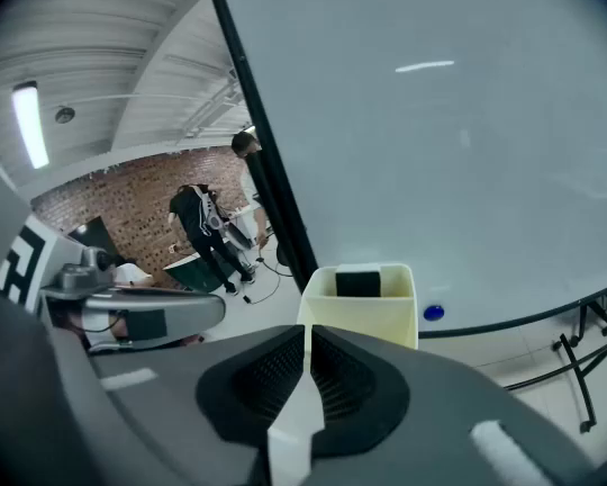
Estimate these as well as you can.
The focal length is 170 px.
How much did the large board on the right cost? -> The photo can't show what the board cost.
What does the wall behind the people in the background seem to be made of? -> It seems to be made of brick.
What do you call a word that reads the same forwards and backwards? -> A palindrome
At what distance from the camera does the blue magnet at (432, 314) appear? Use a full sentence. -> In camera coordinates, the blue magnet at (432, 314) has a depth of 20.1 centimetres.
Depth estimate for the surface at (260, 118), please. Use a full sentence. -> The surface at (260, 118) sits 16.1 centimetres from the camera.
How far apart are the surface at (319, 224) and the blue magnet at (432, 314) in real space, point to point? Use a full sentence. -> Between the surface at (319, 224) and the blue magnet at (432, 314), the distance is 21.0 centimetres.
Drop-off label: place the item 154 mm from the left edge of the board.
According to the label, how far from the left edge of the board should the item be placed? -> It should be placed 154 mm from the left edge.
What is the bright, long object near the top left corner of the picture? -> A ceiling light
